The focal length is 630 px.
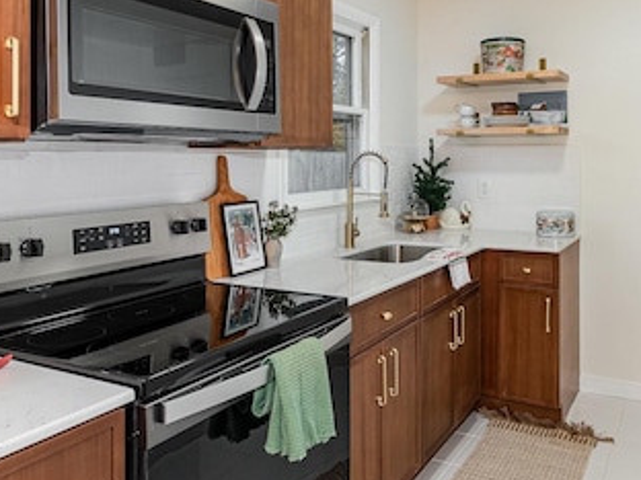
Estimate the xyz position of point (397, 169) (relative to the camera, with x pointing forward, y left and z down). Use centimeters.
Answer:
(372, -47, -43)

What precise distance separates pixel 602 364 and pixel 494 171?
1.27m

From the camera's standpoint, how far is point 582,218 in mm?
3481

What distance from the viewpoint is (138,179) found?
212 cm

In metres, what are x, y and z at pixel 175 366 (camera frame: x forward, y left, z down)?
(1.39, 0.30, 0.26)

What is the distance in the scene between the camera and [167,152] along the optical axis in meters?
2.22

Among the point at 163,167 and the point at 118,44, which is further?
the point at 163,167

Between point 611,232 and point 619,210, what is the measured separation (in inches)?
5.3

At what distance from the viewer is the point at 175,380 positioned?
137 cm

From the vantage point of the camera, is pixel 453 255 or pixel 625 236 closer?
pixel 453 255

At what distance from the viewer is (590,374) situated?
358cm

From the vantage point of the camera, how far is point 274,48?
200cm

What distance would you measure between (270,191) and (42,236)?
1092mm

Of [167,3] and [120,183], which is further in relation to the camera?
[120,183]

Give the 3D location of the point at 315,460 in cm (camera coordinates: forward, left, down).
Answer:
(183, 1, 60)

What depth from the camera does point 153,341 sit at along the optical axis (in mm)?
1604

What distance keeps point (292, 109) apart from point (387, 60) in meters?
1.47

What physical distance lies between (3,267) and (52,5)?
0.68 m

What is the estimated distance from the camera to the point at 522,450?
291 cm

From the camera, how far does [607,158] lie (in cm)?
336

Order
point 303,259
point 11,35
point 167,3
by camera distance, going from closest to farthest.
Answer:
point 11,35 < point 167,3 < point 303,259

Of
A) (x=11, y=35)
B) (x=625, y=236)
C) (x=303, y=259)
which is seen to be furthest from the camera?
(x=625, y=236)

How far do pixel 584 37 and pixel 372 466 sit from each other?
256 centimetres
